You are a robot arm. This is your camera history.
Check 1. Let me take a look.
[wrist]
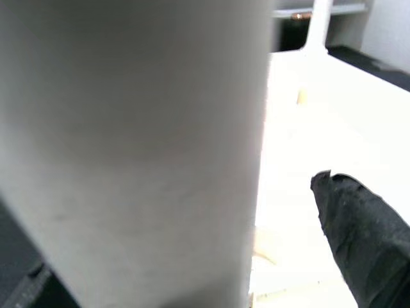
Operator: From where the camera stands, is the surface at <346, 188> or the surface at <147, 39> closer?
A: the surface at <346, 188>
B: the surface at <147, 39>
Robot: B
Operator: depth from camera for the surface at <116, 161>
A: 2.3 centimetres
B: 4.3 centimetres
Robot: B
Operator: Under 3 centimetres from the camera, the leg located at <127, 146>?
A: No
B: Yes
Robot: A
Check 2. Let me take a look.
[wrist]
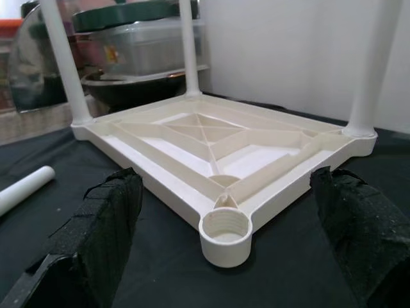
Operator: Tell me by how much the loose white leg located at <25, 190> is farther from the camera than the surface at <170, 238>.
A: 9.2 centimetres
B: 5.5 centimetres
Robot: A
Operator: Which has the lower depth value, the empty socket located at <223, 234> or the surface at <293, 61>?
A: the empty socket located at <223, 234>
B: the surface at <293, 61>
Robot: A
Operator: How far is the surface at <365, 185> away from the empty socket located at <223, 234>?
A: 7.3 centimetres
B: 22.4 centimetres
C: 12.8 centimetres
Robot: B
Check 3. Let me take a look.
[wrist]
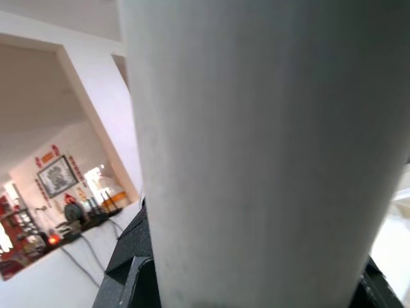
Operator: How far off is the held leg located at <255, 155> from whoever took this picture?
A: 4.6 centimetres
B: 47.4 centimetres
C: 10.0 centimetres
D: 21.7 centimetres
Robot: A
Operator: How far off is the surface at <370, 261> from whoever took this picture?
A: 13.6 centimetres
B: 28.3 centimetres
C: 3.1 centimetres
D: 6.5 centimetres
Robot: D
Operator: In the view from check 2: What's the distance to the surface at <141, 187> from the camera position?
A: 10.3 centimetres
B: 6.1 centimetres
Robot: A
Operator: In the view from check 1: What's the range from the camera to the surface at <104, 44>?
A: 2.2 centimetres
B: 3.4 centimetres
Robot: B
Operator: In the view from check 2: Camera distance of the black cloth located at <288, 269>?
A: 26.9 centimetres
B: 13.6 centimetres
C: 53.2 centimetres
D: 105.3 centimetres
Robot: A
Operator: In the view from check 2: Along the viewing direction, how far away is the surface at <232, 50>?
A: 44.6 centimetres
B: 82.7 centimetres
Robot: B
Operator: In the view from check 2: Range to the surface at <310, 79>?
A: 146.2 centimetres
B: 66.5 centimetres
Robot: B
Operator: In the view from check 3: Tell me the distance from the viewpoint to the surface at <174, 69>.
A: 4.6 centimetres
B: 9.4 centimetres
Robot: A
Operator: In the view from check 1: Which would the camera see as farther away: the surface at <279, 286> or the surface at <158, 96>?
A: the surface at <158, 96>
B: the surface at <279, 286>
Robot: B
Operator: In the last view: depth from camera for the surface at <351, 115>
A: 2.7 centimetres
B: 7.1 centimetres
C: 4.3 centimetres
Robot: C
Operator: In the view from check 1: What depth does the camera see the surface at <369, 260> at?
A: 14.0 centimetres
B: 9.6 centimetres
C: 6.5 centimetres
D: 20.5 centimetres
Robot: C
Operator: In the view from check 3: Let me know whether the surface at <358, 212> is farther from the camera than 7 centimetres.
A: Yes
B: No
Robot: B
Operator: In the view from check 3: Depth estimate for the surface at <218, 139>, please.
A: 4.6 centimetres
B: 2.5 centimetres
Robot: A
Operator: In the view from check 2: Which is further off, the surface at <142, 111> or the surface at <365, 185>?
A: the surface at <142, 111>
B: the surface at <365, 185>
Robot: A
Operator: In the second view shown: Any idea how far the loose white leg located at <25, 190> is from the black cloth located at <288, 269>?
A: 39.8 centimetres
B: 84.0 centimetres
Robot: A
